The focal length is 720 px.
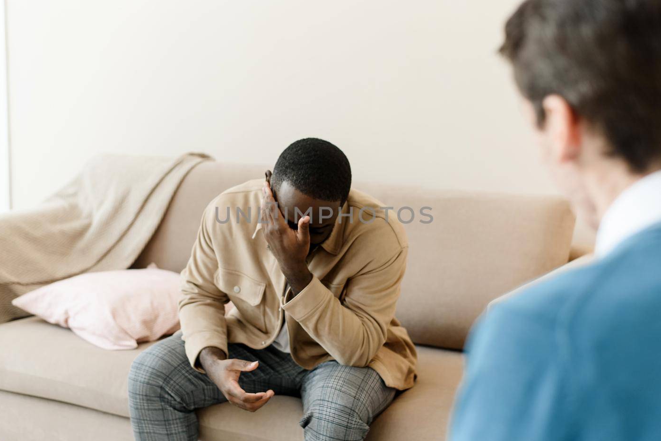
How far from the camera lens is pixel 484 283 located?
209cm

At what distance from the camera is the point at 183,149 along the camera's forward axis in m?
2.91

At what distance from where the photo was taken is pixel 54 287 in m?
2.20

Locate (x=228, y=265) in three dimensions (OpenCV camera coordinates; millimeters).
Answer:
(-254, 111, 1782)

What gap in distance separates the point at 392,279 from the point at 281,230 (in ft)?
1.06

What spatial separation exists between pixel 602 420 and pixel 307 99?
2.29 m

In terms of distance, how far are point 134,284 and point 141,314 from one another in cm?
15

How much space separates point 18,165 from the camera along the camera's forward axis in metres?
3.20

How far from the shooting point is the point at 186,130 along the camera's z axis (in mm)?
2894

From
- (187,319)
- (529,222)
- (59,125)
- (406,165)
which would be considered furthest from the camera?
(59,125)

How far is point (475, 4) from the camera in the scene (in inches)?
94.2

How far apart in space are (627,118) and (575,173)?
0.07m

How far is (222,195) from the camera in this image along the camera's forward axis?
5.86 ft

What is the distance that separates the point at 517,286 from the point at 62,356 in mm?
1283

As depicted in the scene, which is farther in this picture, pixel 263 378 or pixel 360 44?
pixel 360 44

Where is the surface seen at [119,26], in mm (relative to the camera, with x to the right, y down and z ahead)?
(-860, -791, 2918)

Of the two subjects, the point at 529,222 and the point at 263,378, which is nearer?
the point at 263,378

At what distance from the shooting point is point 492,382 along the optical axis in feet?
1.63

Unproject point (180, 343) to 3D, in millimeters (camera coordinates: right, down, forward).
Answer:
(-376, 308, 1800)

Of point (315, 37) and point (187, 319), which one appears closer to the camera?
point (187, 319)

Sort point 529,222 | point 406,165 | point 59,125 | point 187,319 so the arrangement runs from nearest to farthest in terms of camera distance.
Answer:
point 187,319, point 529,222, point 406,165, point 59,125

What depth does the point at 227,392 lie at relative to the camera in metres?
1.63

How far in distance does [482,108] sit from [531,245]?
0.58 metres
